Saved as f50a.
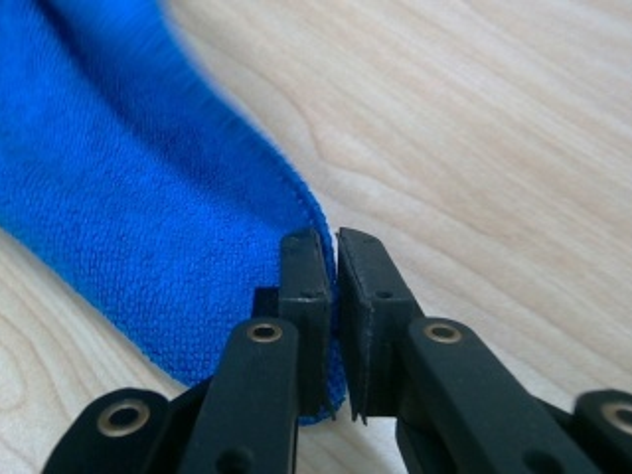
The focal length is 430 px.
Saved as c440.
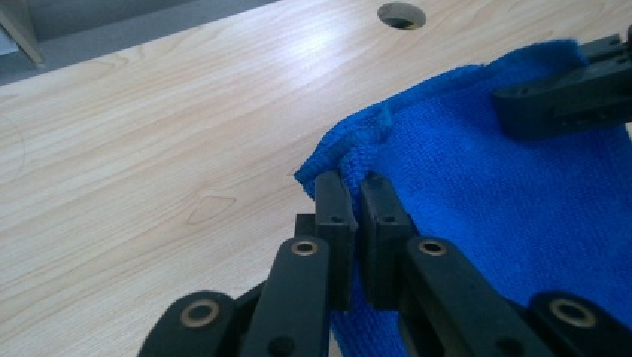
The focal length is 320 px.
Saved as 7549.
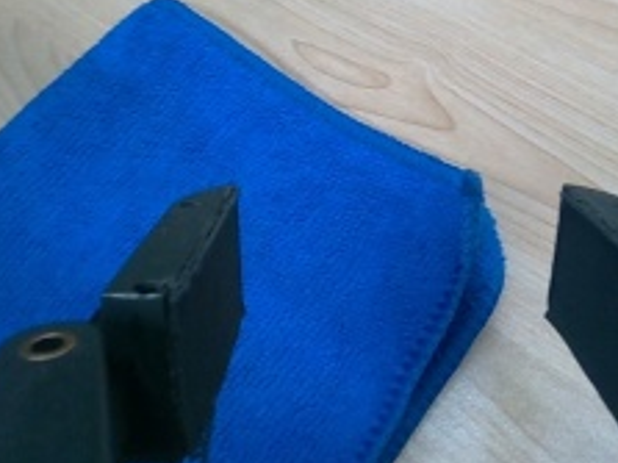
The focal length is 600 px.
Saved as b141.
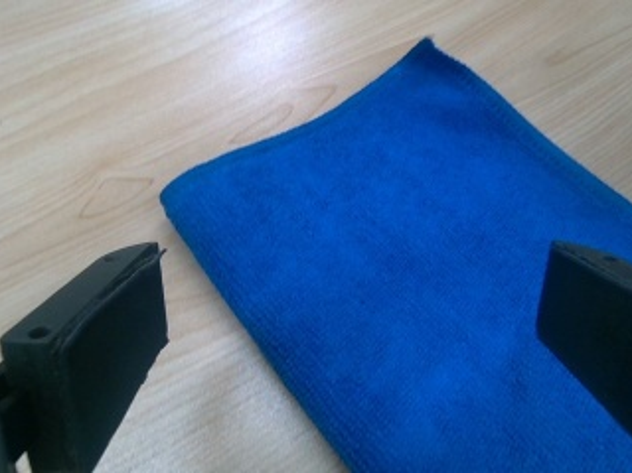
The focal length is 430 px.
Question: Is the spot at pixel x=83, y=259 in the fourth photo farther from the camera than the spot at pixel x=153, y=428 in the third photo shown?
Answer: yep

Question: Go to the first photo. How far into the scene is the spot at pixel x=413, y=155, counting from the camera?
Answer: 15.3 centimetres

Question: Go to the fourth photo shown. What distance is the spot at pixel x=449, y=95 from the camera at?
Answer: 20.5 centimetres

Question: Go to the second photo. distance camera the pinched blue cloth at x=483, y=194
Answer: 11.9 centimetres

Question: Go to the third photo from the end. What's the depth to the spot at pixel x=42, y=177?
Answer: 20.7 centimetres

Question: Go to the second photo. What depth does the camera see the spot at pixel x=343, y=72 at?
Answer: 27.4 centimetres

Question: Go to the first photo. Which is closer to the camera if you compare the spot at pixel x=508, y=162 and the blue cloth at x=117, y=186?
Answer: the blue cloth at x=117, y=186

